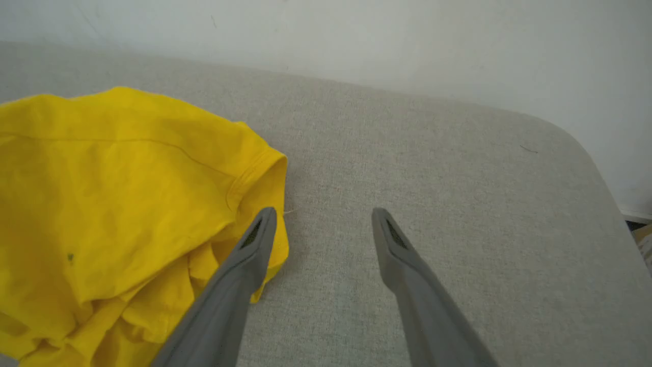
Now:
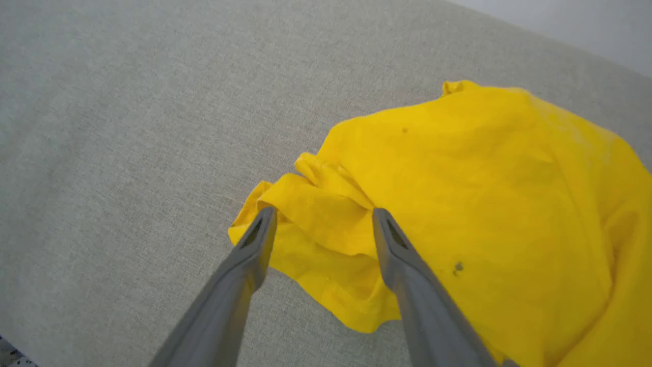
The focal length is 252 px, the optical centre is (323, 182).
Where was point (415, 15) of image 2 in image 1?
[286, 101]
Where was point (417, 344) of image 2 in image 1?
on the gripper
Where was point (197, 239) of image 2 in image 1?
out of view
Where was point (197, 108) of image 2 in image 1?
hidden
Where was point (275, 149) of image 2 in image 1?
hidden
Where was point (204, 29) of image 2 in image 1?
hidden
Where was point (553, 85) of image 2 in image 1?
[414, 144]
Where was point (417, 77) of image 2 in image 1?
hidden
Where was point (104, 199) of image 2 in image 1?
out of view
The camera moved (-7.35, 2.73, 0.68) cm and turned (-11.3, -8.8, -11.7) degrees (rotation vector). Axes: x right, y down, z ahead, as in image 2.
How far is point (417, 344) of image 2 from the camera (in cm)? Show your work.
In image 1: it moves with the camera, so can't triangulate
Depth ≈ 6.3 cm
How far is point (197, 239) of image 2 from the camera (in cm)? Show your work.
In image 1: out of view, so can't triangulate
Depth ≈ 16.9 cm
